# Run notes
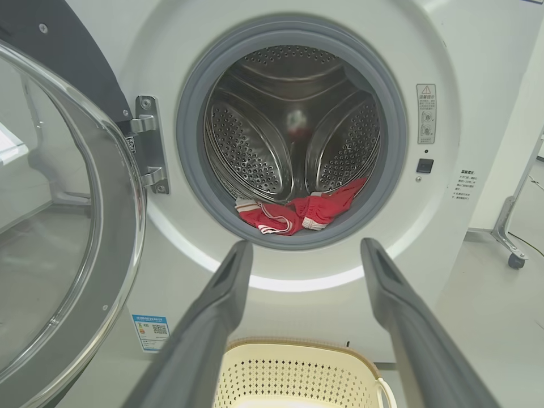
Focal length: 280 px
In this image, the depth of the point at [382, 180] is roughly 0.416 m.
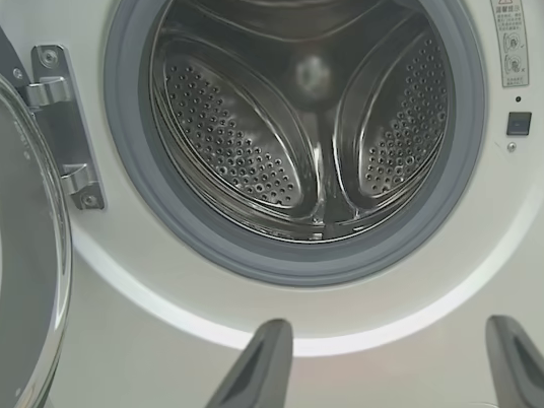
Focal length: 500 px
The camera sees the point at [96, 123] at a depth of 0.496 m.
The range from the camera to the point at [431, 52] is 0.471 m.
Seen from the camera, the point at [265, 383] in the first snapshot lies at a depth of 0.519 m.
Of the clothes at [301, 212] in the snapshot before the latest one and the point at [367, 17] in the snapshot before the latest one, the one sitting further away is the clothes at [301, 212] in the snapshot before the latest one.
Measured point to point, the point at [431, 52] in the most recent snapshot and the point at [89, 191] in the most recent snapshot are 0.348 m apart.
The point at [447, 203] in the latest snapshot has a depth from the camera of 0.481 m.
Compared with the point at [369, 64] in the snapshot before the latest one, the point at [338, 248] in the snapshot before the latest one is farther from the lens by 0.120 m.
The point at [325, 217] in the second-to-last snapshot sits 0.481 m from the camera.
